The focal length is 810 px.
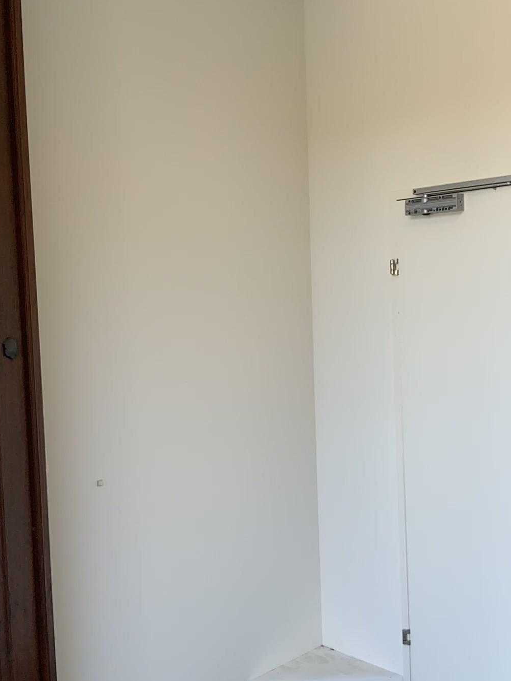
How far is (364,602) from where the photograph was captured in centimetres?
346

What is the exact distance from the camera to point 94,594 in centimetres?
287

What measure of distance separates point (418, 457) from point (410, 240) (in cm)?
85

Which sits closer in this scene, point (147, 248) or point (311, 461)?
point (147, 248)

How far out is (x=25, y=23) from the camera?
8.61 feet

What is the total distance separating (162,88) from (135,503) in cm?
153

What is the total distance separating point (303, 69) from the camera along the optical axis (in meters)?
3.50

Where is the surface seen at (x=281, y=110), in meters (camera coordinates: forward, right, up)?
(3.49, 0.11, 0.99)

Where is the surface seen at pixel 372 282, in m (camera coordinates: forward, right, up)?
(3.30, 0.48, 0.24)

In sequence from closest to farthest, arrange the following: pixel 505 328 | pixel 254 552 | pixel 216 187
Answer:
1. pixel 505 328
2. pixel 216 187
3. pixel 254 552

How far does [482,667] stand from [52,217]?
2.26 meters

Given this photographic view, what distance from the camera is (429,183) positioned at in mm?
3085

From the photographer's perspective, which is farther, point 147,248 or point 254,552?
point 254,552

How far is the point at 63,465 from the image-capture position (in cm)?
277

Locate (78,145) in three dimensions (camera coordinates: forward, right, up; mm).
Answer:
(2777, -600, 665)

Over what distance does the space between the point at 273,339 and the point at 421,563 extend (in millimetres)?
1095

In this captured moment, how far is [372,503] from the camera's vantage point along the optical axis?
339 centimetres

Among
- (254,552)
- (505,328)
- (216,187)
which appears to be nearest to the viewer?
(505,328)

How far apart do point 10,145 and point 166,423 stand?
1179 millimetres

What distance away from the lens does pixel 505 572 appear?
9.68ft

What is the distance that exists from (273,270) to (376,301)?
471 millimetres

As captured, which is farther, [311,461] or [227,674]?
[311,461]

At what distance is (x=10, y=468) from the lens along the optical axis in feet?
7.62
